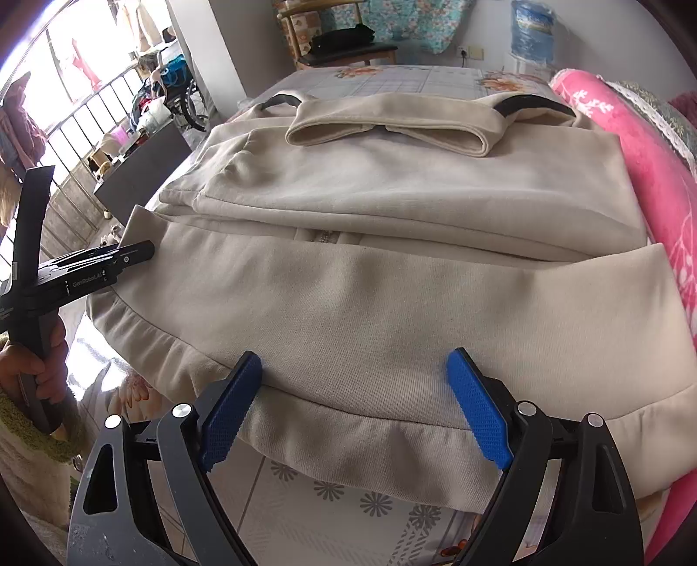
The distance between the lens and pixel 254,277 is 0.15 meters.
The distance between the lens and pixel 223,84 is 1.08 meters.
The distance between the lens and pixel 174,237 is 0.19 meters.
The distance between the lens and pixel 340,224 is 0.15 meters.
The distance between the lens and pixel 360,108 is 0.20 meters.
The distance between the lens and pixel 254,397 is 0.11 meters.
